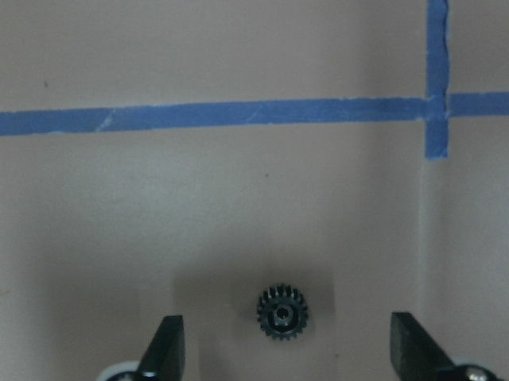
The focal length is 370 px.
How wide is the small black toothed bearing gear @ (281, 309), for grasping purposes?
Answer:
Maybe 2.2 centimeters.
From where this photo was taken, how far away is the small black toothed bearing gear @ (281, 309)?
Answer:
It's 16.0 centimeters away.
